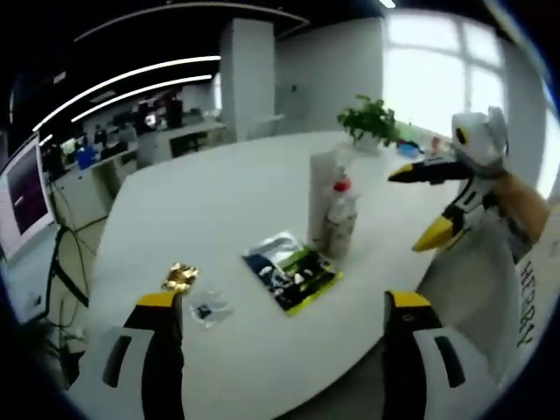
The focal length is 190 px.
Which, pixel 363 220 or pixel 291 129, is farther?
pixel 291 129

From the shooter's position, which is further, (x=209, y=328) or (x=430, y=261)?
(x=430, y=261)

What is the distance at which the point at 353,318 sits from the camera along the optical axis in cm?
23.1

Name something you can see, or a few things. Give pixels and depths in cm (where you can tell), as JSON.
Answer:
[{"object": "small clear packet", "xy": [209, 309]}, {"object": "sachet", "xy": [291, 271], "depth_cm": 31.1}, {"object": "gold foil packet", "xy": [179, 276], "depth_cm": 28.9}, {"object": "tube", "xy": [321, 188], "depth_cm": 27.8}, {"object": "potted plant", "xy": [373, 120], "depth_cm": 85.9}]

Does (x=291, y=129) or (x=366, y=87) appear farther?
(x=291, y=129)

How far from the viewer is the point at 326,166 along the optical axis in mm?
270

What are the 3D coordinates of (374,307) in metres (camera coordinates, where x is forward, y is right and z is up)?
(0.241, 0.143, -0.156)

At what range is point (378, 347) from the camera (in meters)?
0.182

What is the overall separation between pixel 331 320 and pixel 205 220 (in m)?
0.363

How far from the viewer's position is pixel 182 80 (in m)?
3.557

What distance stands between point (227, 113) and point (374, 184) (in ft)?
9.336

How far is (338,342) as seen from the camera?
0.657 feet

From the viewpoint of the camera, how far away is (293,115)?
10.774ft

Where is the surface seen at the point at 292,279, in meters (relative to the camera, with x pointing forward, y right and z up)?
(0.296, 0.014, -0.117)

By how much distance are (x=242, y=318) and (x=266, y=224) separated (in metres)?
0.230

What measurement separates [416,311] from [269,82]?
10.880 ft

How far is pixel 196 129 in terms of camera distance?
217.5 cm

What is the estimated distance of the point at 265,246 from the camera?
0.366 m
